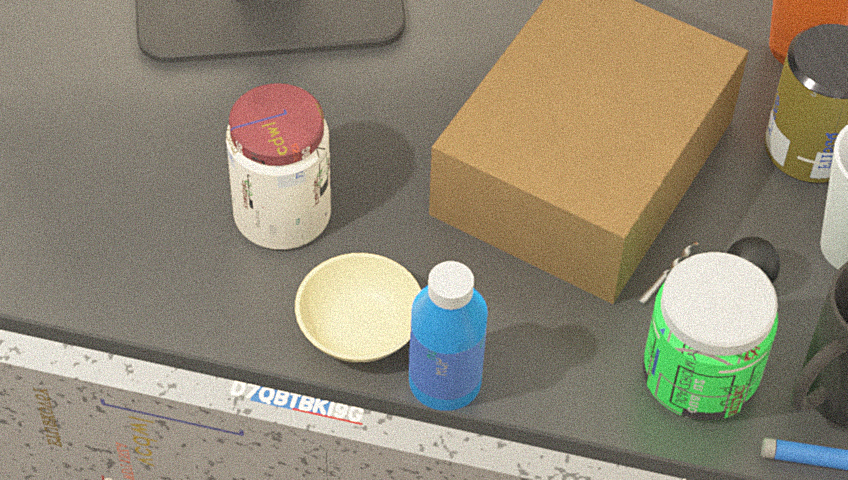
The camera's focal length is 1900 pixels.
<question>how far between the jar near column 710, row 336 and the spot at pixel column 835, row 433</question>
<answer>0.14 m</answer>
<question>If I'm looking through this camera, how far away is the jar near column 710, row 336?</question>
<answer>1.28 m</answer>
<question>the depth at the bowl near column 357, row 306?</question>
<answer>1.40 m</answer>
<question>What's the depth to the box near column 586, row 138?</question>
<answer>1.40 m</answer>
